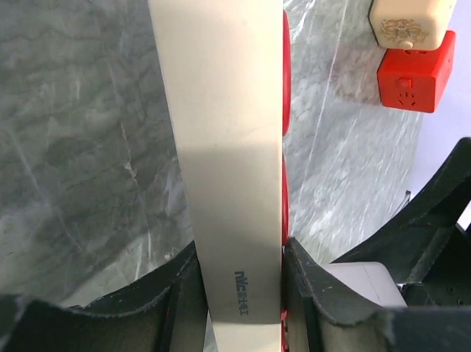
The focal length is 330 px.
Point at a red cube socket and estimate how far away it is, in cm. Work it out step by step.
Location: (413, 77)
Edges: (381, 63), (450, 73)
Size in pixels = sqrt((450 - 381)**2 + (73 - 63)**2) = 70 px
Actual size ~ 7.5 cm
Distance from the camera = focal length * actual size / size in pixels = 330 * 7.5 / 70 = 35.4 cm
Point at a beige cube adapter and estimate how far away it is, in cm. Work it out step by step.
Location: (404, 24)
Edges: (372, 25), (447, 25)
Size in pixels = 447 - 372 = 75 px
Actual size ~ 6.3 cm
Distance from the camera = focal length * actual size / size in pixels = 330 * 6.3 / 75 = 27.7 cm
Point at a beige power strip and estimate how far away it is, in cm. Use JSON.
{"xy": [219, 48], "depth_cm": 7.6}
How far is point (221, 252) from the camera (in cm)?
11.0
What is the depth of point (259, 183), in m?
0.097
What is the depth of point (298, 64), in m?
0.222
